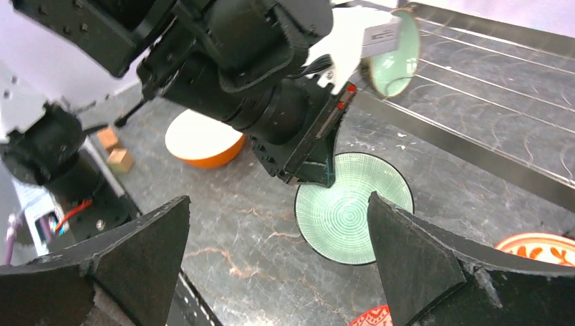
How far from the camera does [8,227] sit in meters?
0.43

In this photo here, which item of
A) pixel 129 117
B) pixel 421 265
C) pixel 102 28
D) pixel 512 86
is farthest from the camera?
pixel 129 117

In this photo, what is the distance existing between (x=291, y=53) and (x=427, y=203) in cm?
30.4

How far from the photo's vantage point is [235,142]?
0.42 meters

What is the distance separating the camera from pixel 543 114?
46.0cm

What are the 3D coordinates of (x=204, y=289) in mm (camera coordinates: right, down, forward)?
(-93, 142, 343)

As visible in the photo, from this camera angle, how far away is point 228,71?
0.17 m

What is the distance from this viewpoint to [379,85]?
1.532 feet

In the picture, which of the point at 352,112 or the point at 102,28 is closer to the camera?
the point at 102,28

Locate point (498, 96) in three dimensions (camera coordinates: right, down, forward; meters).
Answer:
(0.337, -0.106, 0.497)

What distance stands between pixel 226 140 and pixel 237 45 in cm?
29.7

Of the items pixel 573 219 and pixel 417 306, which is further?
pixel 573 219

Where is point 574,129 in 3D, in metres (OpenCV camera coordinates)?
(0.399, -0.047, 0.435)

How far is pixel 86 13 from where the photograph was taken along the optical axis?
15.8 centimetres

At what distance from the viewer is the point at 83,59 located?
63.6cm

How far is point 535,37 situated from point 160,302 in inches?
24.85

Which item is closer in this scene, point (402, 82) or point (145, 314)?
point (145, 314)

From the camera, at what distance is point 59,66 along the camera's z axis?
61.3 cm

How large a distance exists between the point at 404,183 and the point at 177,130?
12.75 inches

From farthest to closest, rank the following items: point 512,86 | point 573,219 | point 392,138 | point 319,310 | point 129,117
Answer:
point 129,117 → point 512,86 → point 392,138 → point 573,219 → point 319,310

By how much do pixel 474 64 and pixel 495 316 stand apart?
24.08 inches

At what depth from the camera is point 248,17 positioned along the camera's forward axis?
0.15 metres

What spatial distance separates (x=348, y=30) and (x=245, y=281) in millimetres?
273
